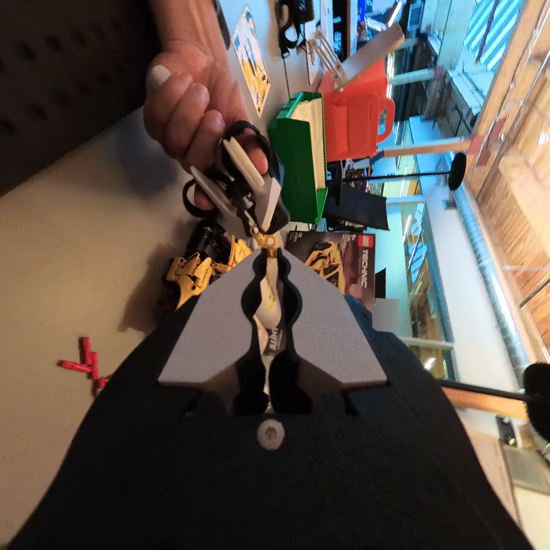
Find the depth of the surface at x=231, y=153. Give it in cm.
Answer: 17.0
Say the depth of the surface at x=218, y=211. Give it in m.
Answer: 0.216
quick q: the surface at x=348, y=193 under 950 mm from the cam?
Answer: No.
